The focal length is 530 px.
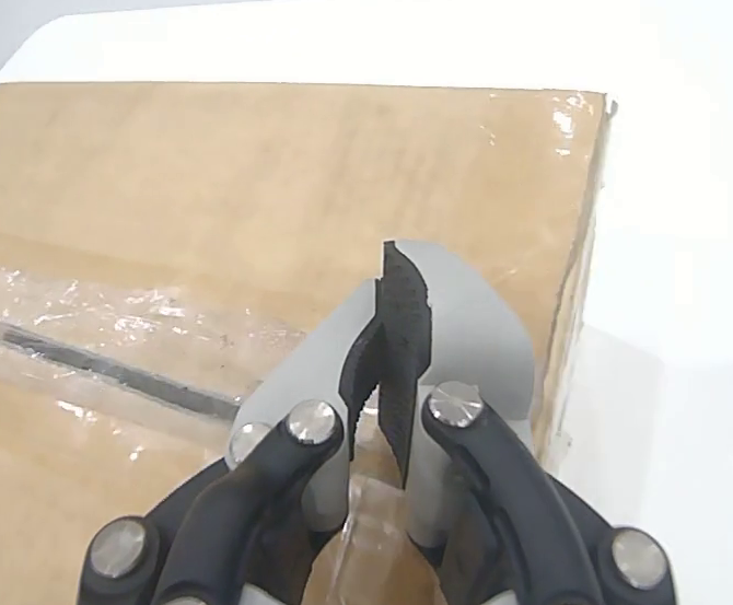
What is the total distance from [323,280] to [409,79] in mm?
322

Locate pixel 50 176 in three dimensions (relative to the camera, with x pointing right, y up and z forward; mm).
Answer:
(-132, 52, 220)

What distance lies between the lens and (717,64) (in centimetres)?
32.9

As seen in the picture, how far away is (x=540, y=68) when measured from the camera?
378mm

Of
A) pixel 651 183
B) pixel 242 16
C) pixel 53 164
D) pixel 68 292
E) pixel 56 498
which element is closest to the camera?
pixel 56 498

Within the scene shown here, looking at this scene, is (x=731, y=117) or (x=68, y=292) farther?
(x=731, y=117)

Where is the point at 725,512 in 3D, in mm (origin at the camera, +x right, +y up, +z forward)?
(163, -97, 228)

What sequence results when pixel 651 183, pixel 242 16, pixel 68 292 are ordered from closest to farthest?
pixel 68 292 < pixel 651 183 < pixel 242 16

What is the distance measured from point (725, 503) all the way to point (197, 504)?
0.251 m

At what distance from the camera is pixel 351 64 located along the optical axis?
0.449 m

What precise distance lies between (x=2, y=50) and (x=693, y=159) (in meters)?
2.657

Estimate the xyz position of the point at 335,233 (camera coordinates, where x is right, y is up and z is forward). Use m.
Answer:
(-0.010, 0.020, 0.157)

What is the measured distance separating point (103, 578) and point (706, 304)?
0.295 m

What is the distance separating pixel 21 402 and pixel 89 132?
4.74 inches

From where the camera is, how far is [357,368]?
10.0cm

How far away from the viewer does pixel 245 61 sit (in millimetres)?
501

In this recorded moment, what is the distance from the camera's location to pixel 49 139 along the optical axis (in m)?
0.234

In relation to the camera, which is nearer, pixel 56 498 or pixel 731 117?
pixel 56 498

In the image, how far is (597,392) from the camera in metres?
0.269

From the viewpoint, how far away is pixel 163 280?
170 mm

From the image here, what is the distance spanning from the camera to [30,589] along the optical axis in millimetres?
136

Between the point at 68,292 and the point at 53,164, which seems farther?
the point at 53,164
